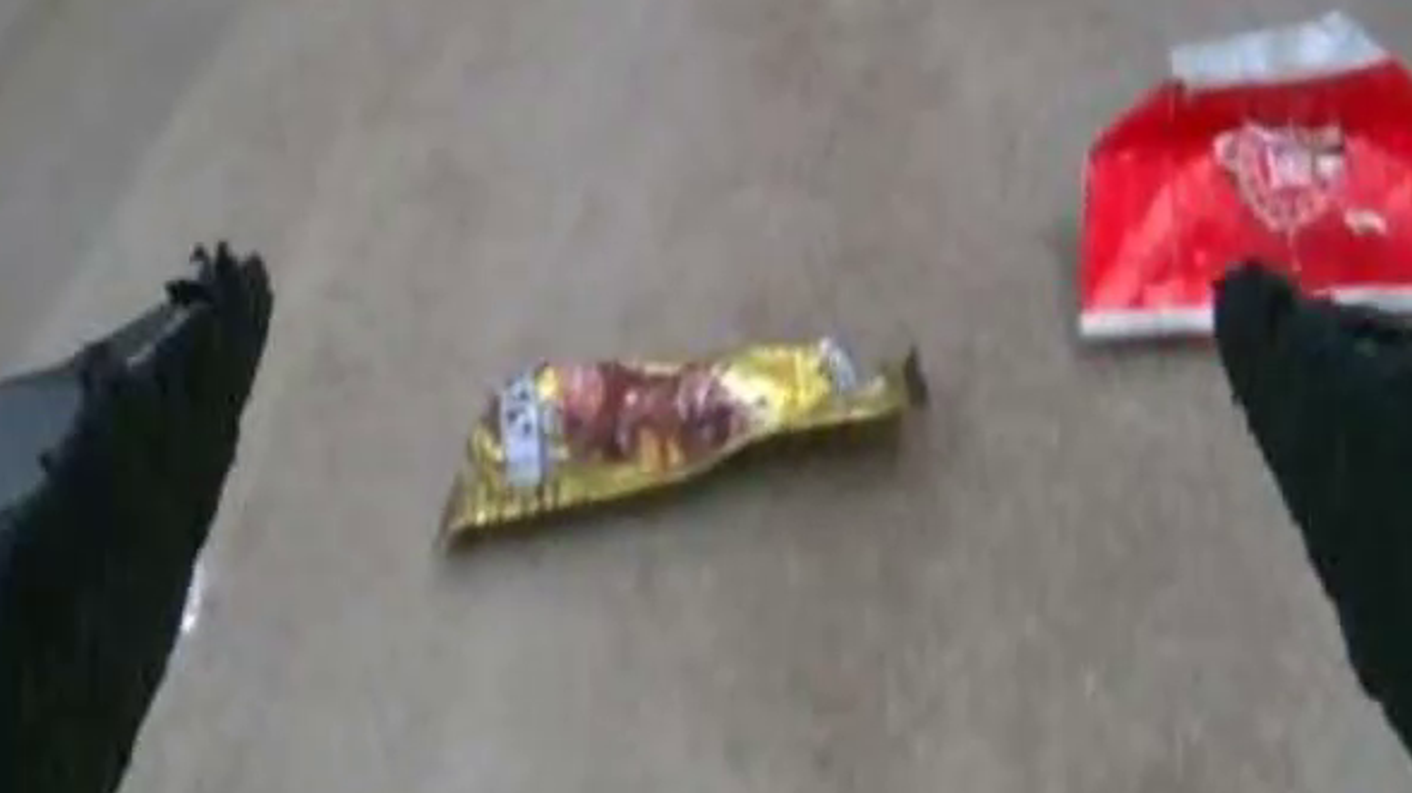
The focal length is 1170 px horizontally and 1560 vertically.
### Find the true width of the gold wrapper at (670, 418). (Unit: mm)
50 mm

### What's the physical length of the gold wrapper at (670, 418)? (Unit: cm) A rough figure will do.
20 cm

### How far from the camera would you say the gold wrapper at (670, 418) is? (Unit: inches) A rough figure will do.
19 in

